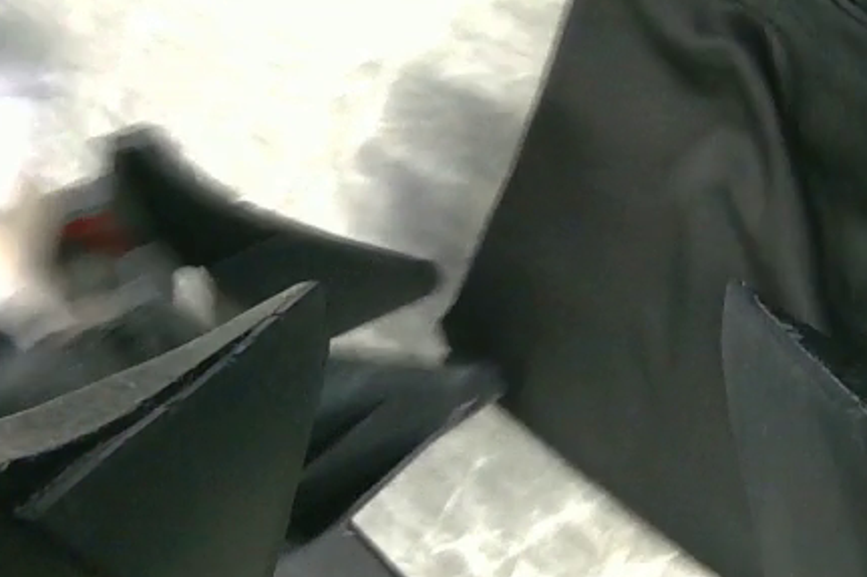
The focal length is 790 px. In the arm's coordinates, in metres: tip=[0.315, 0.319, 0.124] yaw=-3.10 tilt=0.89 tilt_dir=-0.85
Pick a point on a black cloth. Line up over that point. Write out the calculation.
Black cloth: at (861, 77)
Going straight down, the gripper lands at: (757, 206)
Error right in the picture: about 0.028 m
Error up in the picture: about 0.039 m
Picture right, in the arm's axes = (cos(yaw), sin(yaw)) = (cos(-3.10), sin(-3.10)) = (-0.999, -0.042)
Picture up, in the arm's axes = (-sin(yaw), cos(yaw)) = (0.042, -0.999)
Move = error right * picture right + error up * picture up = 0.028 * (-0.999, -0.042) + 0.039 * (0.042, -0.999) = (-0.026, -0.040) m
Target = tip + move = (0.315, 0.319) + (-0.026, -0.040) = (0.289, 0.279) m
Distance to move = sqrt((-0.026)^2 + (-0.040)^2) = 0.048 m
Lined up before the move (within 0.02 m)? 0.048 >= 0.02, so no
